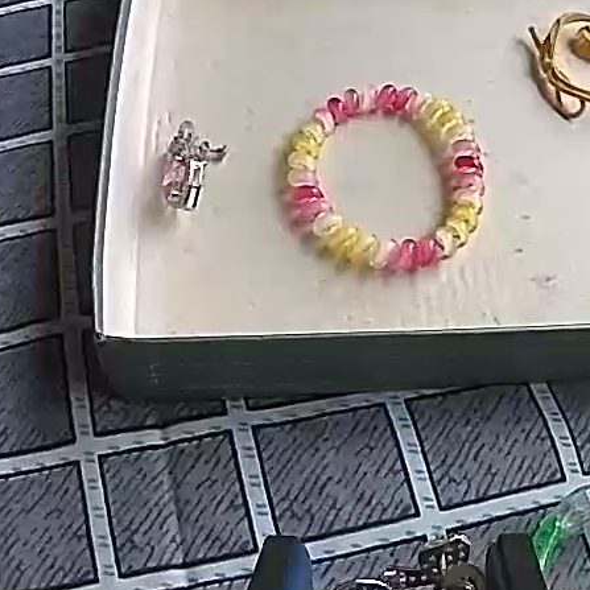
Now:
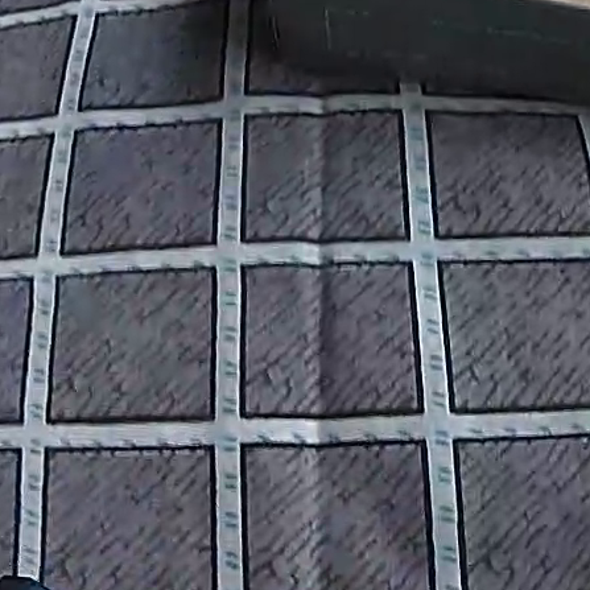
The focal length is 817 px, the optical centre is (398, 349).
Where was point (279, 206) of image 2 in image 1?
[144, 539]
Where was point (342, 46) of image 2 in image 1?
[170, 385]
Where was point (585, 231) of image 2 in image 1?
[405, 515]
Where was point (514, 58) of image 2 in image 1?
[320, 374]
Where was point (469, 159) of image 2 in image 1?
[296, 468]
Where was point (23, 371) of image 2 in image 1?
out of view
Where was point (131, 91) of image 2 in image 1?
out of view
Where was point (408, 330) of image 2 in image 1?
out of view
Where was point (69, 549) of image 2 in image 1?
out of view
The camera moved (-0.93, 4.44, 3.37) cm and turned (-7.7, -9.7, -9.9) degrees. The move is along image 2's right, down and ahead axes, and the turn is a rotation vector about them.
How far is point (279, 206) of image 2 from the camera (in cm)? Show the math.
Match in image 1: (144, 539)
Lens distortion: too large to triangulate
Estimated depth ≈ 17.9 cm
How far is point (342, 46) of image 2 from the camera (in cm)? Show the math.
Match in image 1: (170, 385)
Lens distortion: too large to triangulate
Estimated depth ≈ 18.1 cm
